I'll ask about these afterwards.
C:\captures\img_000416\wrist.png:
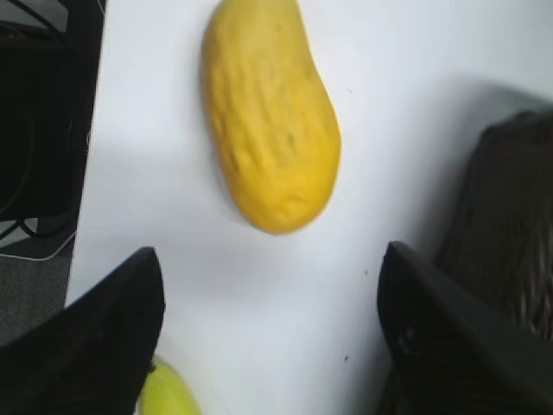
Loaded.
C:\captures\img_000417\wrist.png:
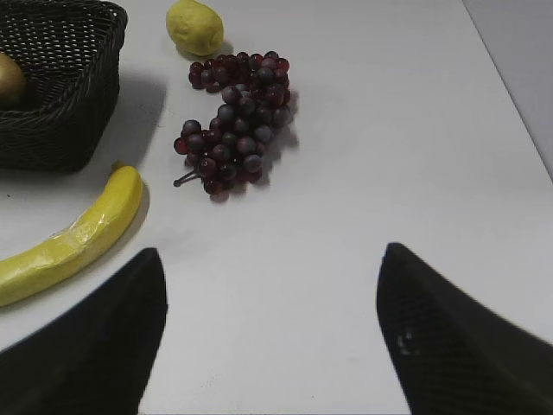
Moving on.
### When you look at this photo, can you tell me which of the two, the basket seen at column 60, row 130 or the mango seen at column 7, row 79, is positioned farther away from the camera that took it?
The mango.

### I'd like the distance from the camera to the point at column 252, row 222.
39.9 centimeters.

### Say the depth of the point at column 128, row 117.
48.4 centimeters.

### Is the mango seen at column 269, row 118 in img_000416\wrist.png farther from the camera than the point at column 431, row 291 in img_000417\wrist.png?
Yes.

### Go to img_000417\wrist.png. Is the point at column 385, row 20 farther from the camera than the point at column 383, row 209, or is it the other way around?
The point at column 385, row 20.

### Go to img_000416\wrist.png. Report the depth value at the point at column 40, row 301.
109.1 centimeters.

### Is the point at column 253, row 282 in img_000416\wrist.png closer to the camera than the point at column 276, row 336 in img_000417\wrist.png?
Yes.

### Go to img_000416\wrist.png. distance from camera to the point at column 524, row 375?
6.3 centimeters.

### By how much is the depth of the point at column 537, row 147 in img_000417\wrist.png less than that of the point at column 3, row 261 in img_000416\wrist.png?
60.2 centimeters.

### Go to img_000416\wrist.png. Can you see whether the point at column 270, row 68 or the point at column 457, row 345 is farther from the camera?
The point at column 270, row 68.

